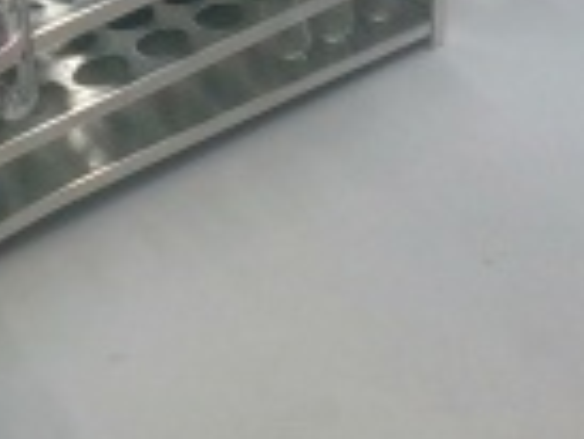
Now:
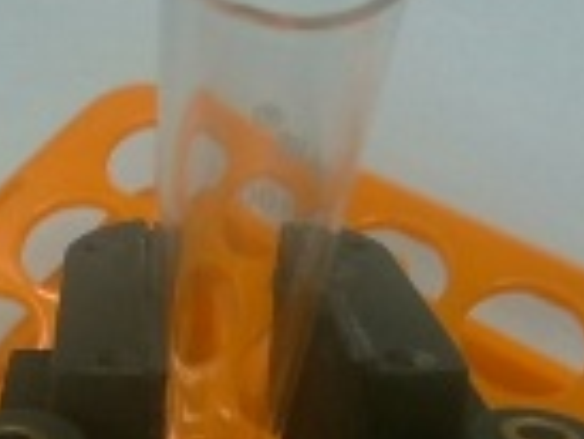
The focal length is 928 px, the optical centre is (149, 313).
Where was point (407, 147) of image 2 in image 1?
out of view
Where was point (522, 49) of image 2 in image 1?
out of view
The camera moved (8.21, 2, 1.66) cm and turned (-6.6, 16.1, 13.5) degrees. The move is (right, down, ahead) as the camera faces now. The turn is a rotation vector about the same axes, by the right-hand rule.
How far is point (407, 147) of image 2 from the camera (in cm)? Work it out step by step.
Match in image 1: out of view, so can't triangulate
Estimated depth: about 21.8 cm
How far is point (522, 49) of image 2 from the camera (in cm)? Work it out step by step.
Match in image 1: out of view, so can't triangulate
Estimated depth: about 23.1 cm
